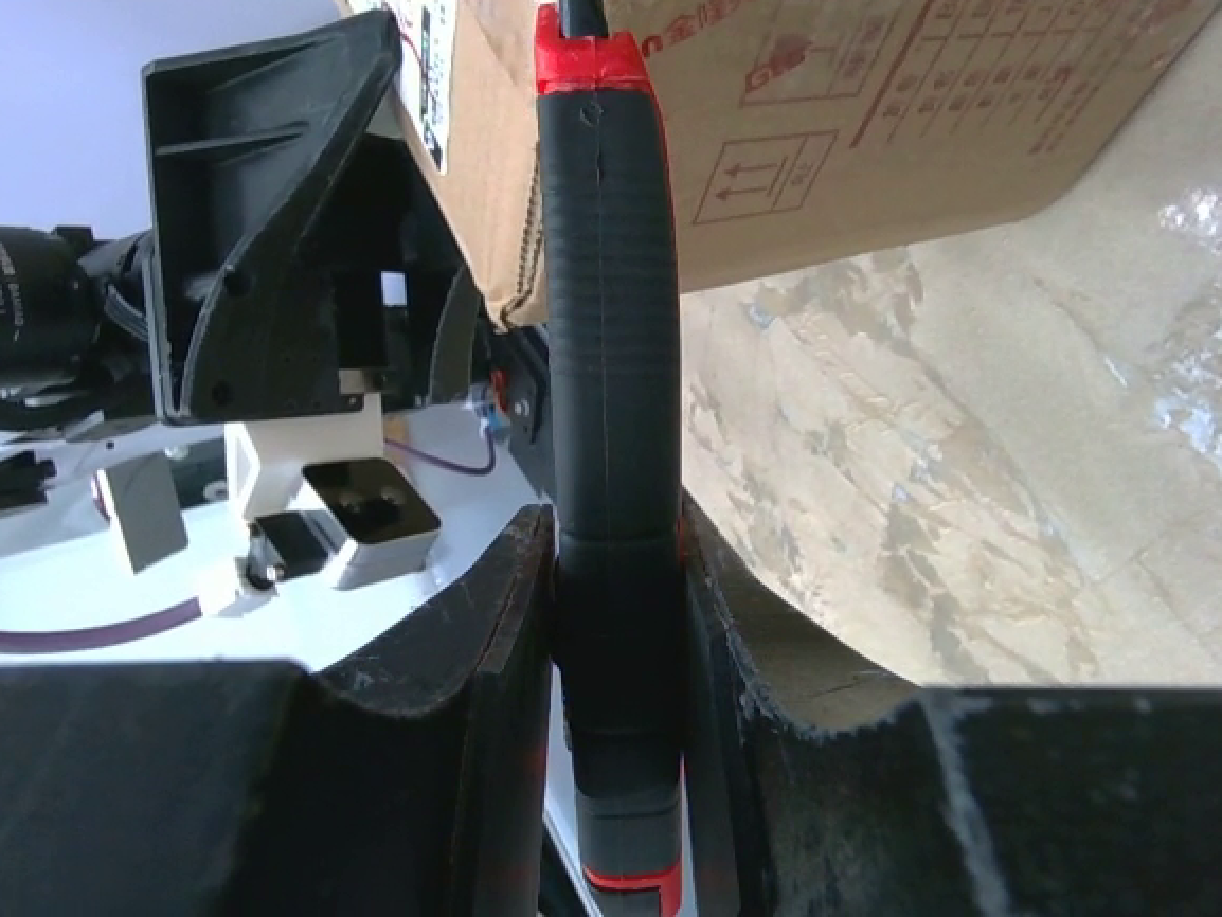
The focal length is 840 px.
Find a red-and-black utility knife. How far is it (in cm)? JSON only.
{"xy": [604, 170], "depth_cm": 10.6}
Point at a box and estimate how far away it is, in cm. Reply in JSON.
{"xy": [884, 75], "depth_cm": 16.3}
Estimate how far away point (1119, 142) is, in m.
0.241
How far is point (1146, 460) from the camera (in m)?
0.257
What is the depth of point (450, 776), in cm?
5.3
